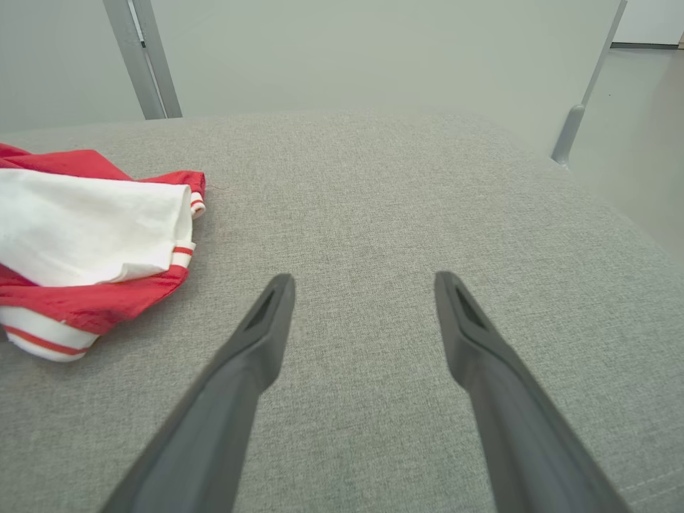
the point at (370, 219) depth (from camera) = 26.7 cm
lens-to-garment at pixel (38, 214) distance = 18.4 cm
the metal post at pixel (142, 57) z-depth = 65.0 cm
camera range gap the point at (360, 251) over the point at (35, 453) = 8.8 cm
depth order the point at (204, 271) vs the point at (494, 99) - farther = the point at (494, 99)
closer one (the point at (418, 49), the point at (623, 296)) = the point at (623, 296)
